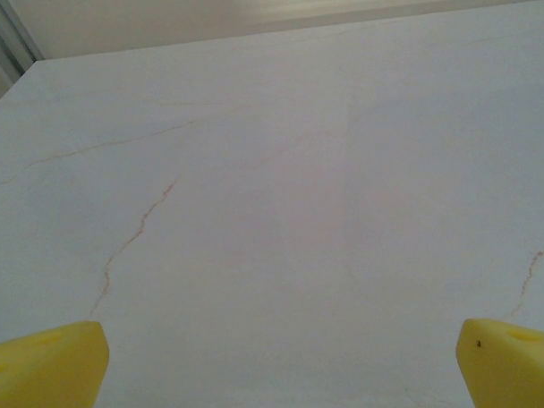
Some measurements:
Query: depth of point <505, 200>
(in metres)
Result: 0.200 metres
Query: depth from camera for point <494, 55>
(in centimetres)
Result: 30.0 centimetres
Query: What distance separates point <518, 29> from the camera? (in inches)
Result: 12.8 inches
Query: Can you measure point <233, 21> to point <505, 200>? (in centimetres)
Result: 33.3 centimetres
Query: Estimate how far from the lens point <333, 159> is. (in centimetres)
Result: 23.9 centimetres
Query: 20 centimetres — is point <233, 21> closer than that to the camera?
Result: no
